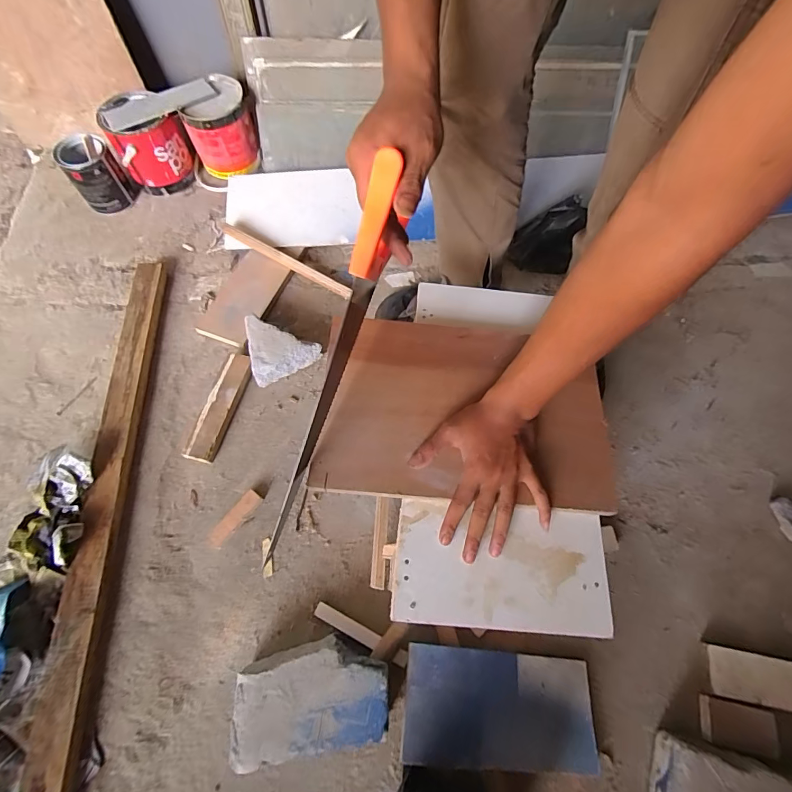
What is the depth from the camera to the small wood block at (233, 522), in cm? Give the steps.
Opposite edges: (258, 493), (210, 546)
Real size across the view ~ 11.7 cm
Size in the image = sqrt((258 - 210)**2 + (546 - 493)**2) = 72 px
Focal length ~ 410 px
Depth = focal length * real size / size in the image = 410 * 11.7 / 72 = 66.6 cm
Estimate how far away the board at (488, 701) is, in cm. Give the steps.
Opposite edges: (404, 704), (593, 717)
Real size across the view ~ 26.4 cm
Size in the image = sqrt((593 - 404)**2 + (717 - 704)**2) = 189 px
Depth = focal length * real size / size in the image = 410 * 26.4 / 189 = 57.3 cm
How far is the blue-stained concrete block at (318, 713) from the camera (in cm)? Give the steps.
Opposite edges: (231, 718), (387, 681)
Real size across the view ~ 22.0 cm
Size in the image = sqrt((387 - 231)**2 + (718 - 681)**2) = 160 px
Depth = focal length * real size / size in the image = 410 * 22.0 / 160 = 56.4 cm
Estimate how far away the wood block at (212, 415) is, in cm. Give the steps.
Opposite edges: (243, 354), (196, 461)
Real size across the view ~ 21.6 cm
Size in the image = sqrt((243 - 196)**2 + (461 - 354)**2) = 117 px
Depth = focal length * real size / size in the image = 410 * 21.6 / 117 = 75.7 cm
